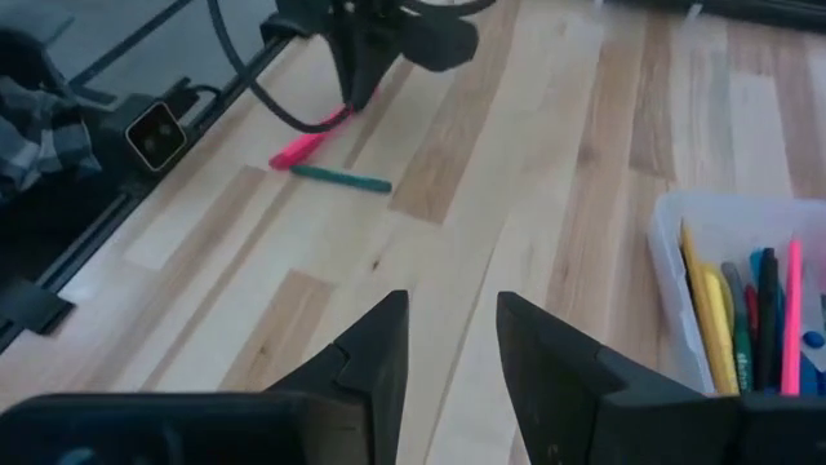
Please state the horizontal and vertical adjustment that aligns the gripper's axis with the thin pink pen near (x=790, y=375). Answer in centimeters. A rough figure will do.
right: 20 centimeters, down: 10 centimeters
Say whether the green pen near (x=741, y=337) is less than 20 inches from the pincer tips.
yes
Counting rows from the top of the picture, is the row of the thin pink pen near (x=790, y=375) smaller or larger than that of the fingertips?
larger
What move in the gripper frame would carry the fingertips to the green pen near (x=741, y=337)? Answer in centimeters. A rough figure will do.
right: 20 centimeters, down: 10 centimeters, forward: 13 centimeters
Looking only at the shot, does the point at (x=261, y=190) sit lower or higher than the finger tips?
higher
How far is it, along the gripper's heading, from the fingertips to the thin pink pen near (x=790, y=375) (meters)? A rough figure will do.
roughly 0.09 meters
